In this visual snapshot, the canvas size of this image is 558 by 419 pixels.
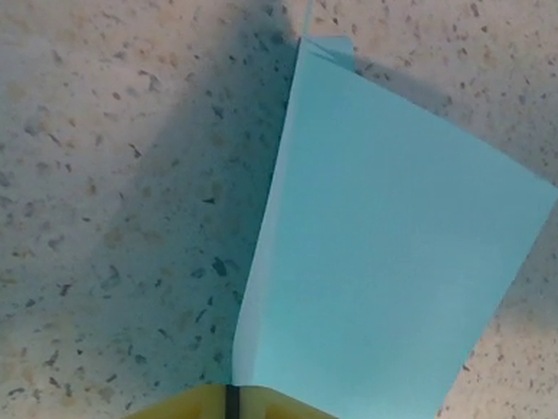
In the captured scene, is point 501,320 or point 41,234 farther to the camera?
point 501,320

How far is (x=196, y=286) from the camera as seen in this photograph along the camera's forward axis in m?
0.130

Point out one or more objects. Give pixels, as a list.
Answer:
- plane (385, 283)

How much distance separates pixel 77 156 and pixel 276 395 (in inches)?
2.42

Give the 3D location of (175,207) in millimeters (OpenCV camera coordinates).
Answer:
(-24, 0, 125)

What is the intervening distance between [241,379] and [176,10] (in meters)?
0.087

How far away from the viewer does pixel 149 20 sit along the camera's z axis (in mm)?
118

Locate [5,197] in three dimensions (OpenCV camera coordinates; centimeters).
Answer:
(-5.2, -0.2, 10.2)

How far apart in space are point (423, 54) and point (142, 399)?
0.127 m

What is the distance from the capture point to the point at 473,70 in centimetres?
19.1

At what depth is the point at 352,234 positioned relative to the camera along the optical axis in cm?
15.0

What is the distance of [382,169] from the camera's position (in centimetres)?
15.5

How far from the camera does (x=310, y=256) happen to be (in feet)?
0.471

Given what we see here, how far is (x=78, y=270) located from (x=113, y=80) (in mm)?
40

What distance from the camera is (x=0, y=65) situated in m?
0.100

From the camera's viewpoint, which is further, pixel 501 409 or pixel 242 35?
pixel 501 409

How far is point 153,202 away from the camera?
4.79 inches

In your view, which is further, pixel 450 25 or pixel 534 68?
pixel 534 68
